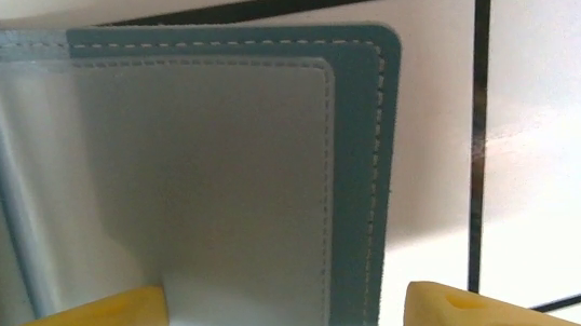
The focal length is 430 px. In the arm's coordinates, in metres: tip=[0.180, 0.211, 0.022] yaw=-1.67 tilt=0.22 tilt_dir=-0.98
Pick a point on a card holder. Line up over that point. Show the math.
Card holder: pixel (245, 191)
Going straight down, the gripper lands at: (281, 296)
Error right in the image ~ -0.007 m
Error up in the image ~ 0.026 m
Image right, in the arm's axes = (cos(yaw), sin(yaw)) = (cos(-1.67), sin(-1.67)) = (-0.099, -0.995)
Image up, in the arm's axes = (-sin(yaw), cos(yaw)) = (0.995, -0.099)
Move = error right * image right + error up * image up = -0.007 * (-0.099, -0.995) + 0.026 * (0.995, -0.099) = (0.027, 0.004) m
Target = tip + move = (0.180, 0.211) + (0.027, 0.004) = (0.207, 0.215) m
Length of the move = sqrt(0.027**2 + 0.004**2) = 0.027 m
Lined up before moving (within 0.02 m)? 0.027 >= 0.02, so no
